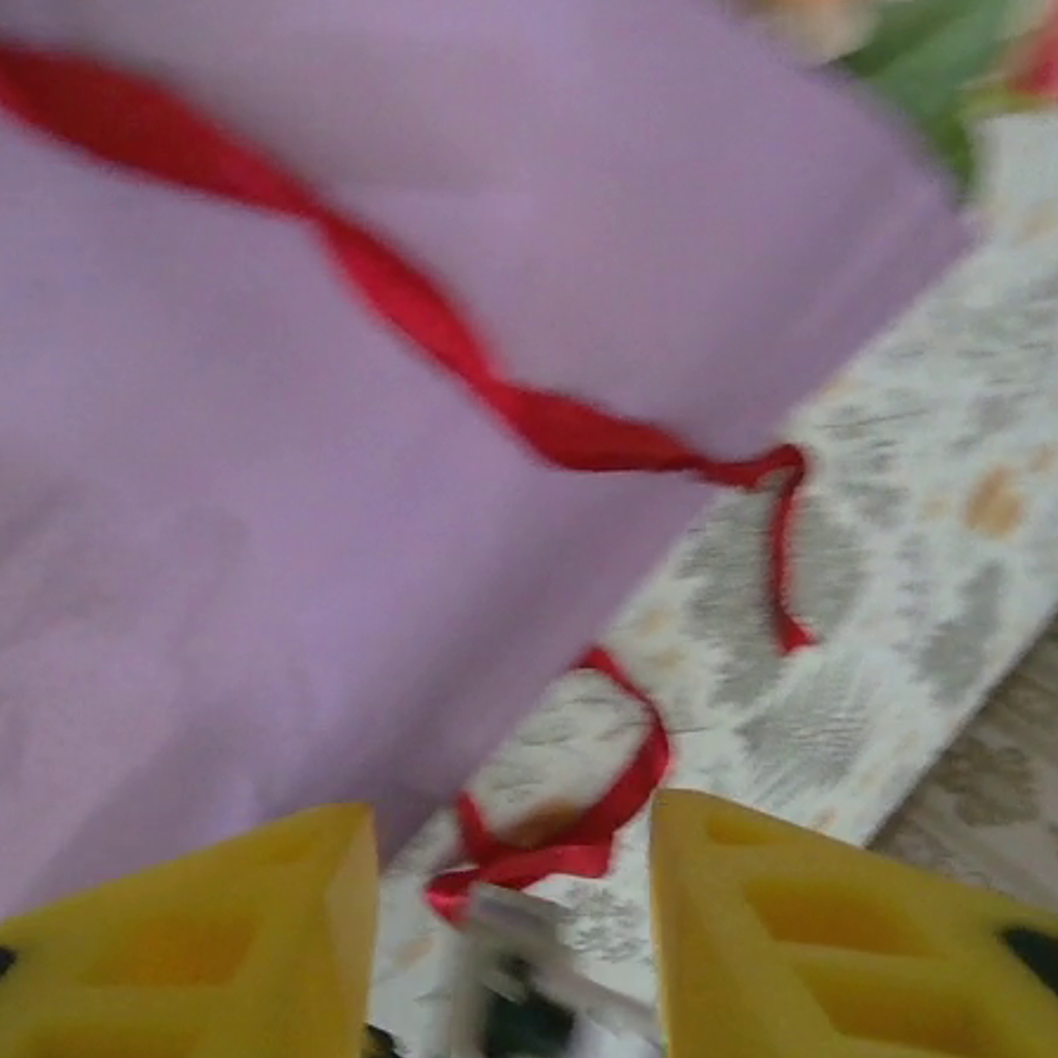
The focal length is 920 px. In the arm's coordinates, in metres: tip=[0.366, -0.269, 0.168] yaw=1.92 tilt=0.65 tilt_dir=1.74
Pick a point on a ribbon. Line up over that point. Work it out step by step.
Ribbon: pixel (114, 119)
Where the gripper would land: (103, 394)
Gap right in the picture ≈ 0.012 m
Gap up in the picture ≈ 0.051 m
Picture right, in the arm's axes = (cos(yaw), sin(yaw)) = (cos(1.92), sin(1.92)) = (-0.342, 0.940)
Picture up, in the arm's axes = (-sin(yaw), cos(yaw)) = (-0.940, -0.342)
Move = gap right × picture right + gap up × picture up = 0.012 × (-0.342, 0.940) + 0.051 × (-0.940, -0.342) = (-0.052, -0.006) m
Goal = tip + move = (0.366, -0.269) + (-0.052, -0.006) = (0.314, -0.275) m
Length of the move = √((-0.052)² + (-0.006)²) = 0.052 m
Lined up to begin with (within 0.02 m)? 0.052 ≥ 0.02, so no
